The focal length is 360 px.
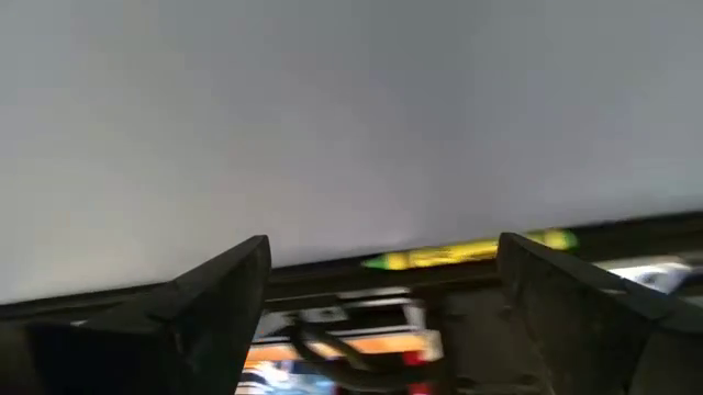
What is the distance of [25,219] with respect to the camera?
0.16 metres

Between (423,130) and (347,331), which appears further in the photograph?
(347,331)

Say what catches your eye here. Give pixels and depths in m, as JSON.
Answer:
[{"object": "yellow-green crayon", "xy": [472, 251], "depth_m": 0.165}]

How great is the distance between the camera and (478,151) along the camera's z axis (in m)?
0.12

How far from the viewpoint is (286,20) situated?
9.1 cm

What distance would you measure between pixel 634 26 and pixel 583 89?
18 mm

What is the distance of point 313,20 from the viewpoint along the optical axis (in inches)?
3.56

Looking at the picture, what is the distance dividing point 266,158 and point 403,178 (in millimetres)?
50

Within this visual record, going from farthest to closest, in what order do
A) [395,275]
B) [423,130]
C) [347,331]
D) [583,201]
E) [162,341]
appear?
[347,331], [395,275], [583,201], [423,130], [162,341]

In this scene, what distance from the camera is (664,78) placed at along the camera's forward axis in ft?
0.33

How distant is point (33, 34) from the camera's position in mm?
95

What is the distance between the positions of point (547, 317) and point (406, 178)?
0.214 ft

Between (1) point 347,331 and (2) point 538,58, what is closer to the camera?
(2) point 538,58

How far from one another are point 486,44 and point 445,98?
0.060ft

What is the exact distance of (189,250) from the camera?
0.17 meters

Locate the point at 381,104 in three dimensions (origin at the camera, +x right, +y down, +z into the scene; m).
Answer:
(0.009, -0.028, 0.109)

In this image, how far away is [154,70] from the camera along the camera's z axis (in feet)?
0.33

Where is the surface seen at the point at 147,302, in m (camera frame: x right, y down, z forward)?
(-0.039, 0.020, 0.068)
